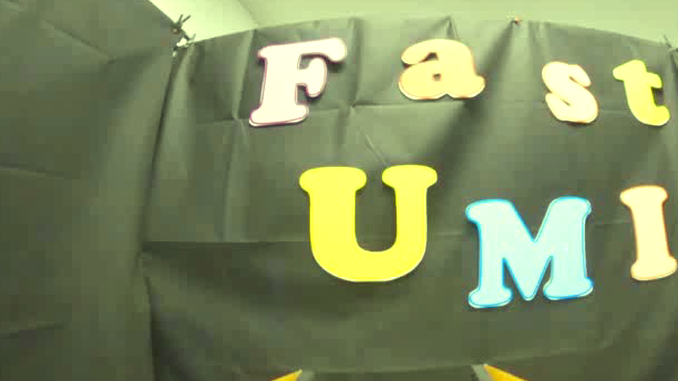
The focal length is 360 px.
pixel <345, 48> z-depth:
110.5 centimetres
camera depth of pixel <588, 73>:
91.1 centimetres
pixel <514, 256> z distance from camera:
83.9 centimetres
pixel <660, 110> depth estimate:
82.8 centimetres
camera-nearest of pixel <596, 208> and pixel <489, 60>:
pixel <596, 208>
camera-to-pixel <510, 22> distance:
101.1 centimetres
